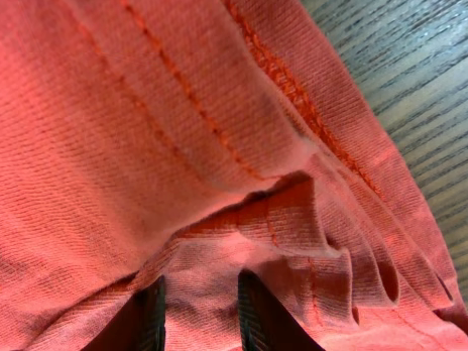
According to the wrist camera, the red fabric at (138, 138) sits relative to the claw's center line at 0.051 metres up.
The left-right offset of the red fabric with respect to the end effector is 0.012 metres to the left.
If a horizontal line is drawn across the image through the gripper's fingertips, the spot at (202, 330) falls below it.
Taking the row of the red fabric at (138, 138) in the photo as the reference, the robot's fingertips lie below it.
